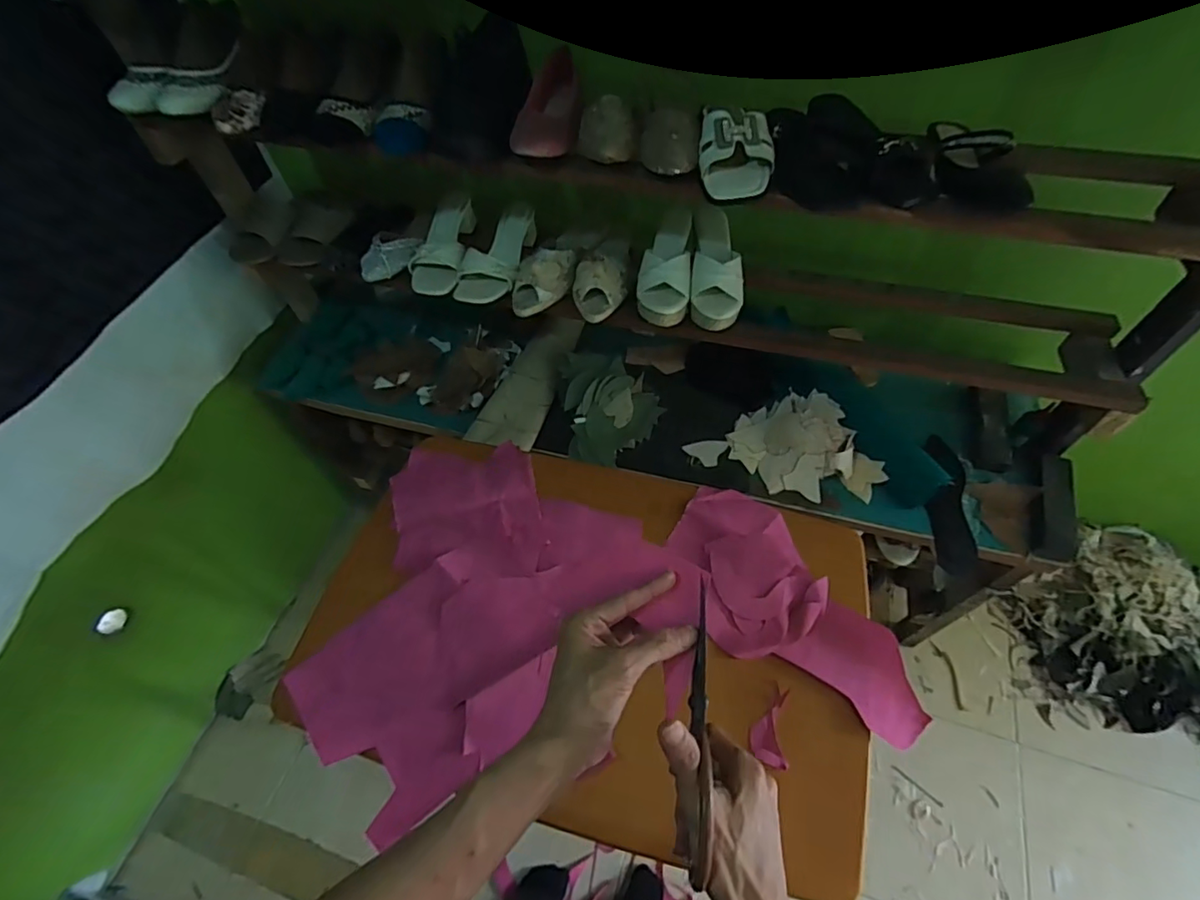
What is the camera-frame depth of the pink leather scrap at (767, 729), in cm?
68.1
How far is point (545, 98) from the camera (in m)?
0.722
